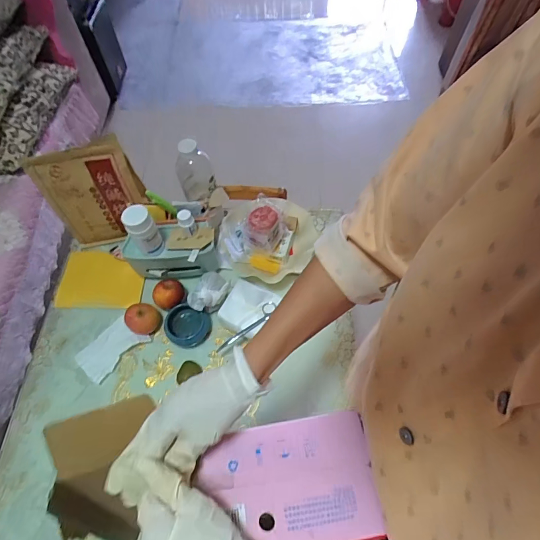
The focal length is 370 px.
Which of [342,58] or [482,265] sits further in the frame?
[342,58]

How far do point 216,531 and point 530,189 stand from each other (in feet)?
1.048

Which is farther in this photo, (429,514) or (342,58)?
(342,58)

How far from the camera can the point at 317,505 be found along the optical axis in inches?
13.43

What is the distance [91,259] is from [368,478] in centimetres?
77.7

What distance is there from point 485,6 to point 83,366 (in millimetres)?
2069

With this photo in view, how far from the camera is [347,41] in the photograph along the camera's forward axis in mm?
2442

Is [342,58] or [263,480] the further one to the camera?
[342,58]

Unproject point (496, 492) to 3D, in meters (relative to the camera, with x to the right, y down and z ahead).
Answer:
(0.120, 0.118, 0.195)

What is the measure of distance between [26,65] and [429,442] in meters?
1.597

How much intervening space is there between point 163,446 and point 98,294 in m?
0.674

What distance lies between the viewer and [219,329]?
821 millimetres

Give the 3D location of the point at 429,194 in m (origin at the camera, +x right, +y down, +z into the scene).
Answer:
(0.123, -0.058, 0.284)

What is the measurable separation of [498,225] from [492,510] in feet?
0.508

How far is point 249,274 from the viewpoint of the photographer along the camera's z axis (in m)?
0.808

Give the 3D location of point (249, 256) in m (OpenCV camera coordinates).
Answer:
(-0.051, -0.033, 0.905)

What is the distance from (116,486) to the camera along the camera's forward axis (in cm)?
35.8

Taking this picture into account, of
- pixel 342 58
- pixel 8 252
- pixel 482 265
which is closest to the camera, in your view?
pixel 482 265

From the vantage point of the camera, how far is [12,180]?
115.8 cm

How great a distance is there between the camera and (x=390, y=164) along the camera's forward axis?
0.330 m

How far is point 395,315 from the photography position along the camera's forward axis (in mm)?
277

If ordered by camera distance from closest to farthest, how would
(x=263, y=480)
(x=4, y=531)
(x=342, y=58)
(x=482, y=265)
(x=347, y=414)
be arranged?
(x=482, y=265) → (x=263, y=480) → (x=347, y=414) → (x=4, y=531) → (x=342, y=58)

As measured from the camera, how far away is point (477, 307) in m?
0.210
